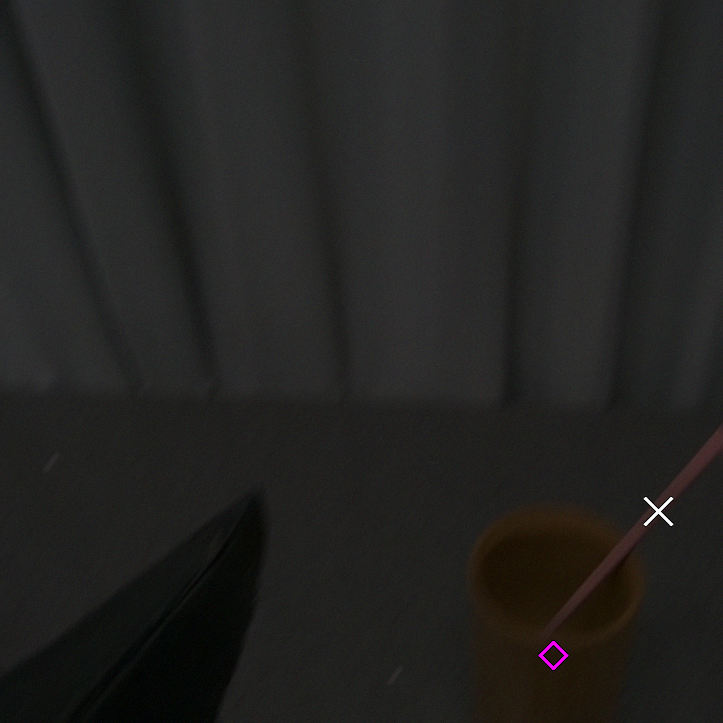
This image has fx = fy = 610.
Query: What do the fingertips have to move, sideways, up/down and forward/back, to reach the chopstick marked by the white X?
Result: Right: 0.086 metres, down: 0.123 metres, forward: 0.131 metres
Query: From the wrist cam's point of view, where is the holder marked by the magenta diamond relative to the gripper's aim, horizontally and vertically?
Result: Right: 0.036 metres, down: 0.168 metres
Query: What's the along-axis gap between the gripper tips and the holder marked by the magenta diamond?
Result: Approximately 0.089 metres
